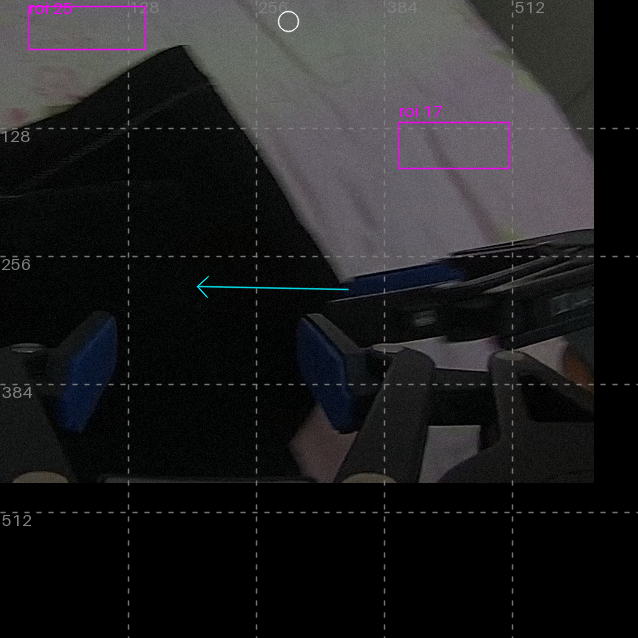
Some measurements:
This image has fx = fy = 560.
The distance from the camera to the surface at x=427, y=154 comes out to 47.1 cm.
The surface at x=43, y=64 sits 33.8 cm from the camera.
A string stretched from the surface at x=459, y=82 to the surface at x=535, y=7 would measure 122.8 cm.
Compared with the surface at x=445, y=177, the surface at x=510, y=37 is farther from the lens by 114.4 cm.
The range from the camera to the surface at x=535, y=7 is 149.1 cm.
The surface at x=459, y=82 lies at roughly 54.7 cm from the camera.
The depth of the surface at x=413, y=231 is 41.9 cm.
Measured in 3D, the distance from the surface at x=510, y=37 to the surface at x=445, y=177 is 140.3 cm.
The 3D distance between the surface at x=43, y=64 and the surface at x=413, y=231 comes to 29.6 cm.
